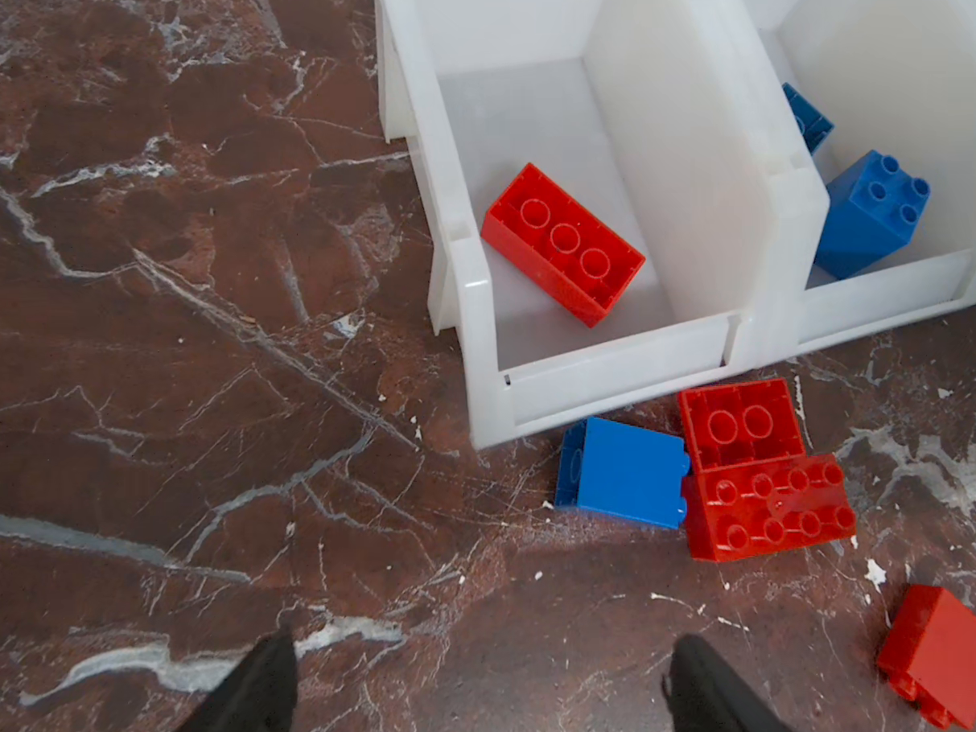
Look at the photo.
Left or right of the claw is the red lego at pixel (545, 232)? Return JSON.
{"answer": "right"}
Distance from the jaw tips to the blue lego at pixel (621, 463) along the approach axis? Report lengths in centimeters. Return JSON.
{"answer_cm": 10.1}
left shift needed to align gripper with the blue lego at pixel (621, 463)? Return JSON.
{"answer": false}
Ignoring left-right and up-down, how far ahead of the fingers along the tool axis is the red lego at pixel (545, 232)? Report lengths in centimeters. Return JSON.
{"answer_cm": 17.3}
